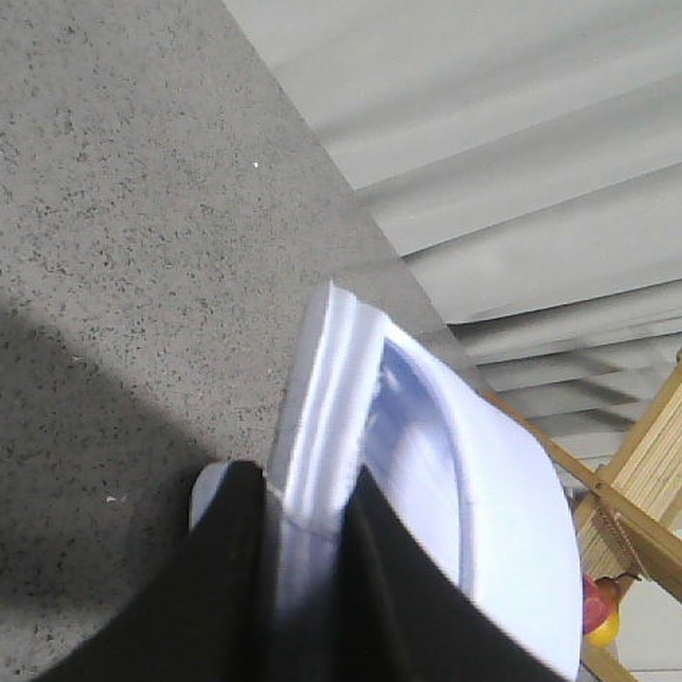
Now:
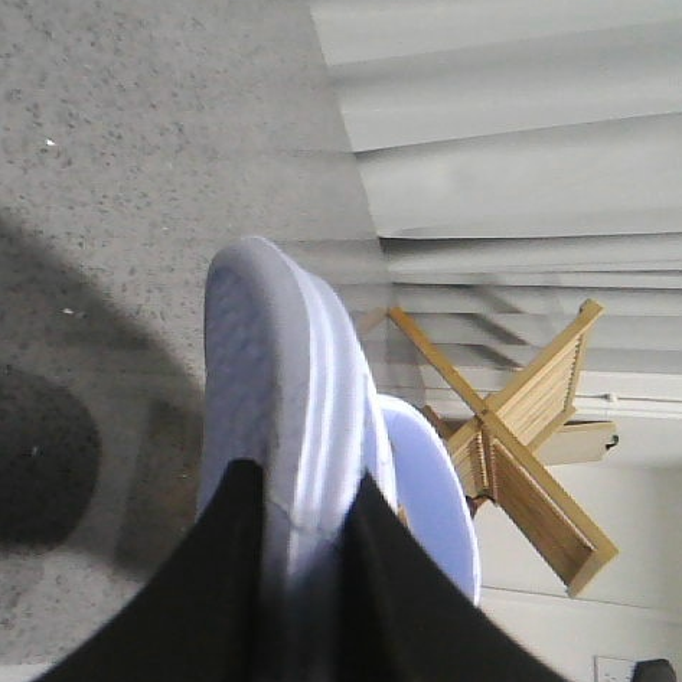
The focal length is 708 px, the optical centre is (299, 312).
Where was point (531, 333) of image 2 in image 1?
[641, 388]
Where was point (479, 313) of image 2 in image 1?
[579, 378]
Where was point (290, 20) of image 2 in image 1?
[304, 166]
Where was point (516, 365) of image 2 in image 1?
[634, 424]
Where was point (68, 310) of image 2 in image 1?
[116, 494]
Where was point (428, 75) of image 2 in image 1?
[452, 175]
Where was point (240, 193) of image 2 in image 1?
[277, 336]
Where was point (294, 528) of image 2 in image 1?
moved
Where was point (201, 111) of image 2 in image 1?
[223, 279]
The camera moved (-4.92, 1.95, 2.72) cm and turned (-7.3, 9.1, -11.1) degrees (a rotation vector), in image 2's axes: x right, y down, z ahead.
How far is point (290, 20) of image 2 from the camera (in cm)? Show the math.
Same point in image 1: (304, 166)
Lens distortion: small
Corrected for the turn = (304, 166) rotated by (7.3, -9.1, 11.1) degrees = (228, 60)
Parallax in x = 228 − 290 = -62 px
Pixels from centre = 228 − 299 = -71 px
Depth = (focal length × move right − pixels from centre × move ahead) ÷ parallax = (708 × (-4.92) − (-71) × 2.72) ÷ (-62) = (-3483.36 − (-193.12)) ÷ (-62) = -3290.24 ÷ (-62) = 53.1 cm
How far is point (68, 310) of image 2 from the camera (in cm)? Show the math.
Same point in image 1: (116, 494)
Lens distortion: small
Corrected for the turn = (116, 494) rotated by (7.3, -9.1, 11.1) degrees = (-29, 358)
Parallax in x = -29 − 68 = -97 px
Pixels from centre = -29 − 299 = -328 px
Depth = (focal length × move right − pixels from centre × move ahead) ÷ parallax = (708 × (-4.92) − (-328) × 2.72) ÷ (-97) = (-3483.36 − (-892.16)) ÷ (-97) = -2591.2 ÷ (-97) = 26.7 cm
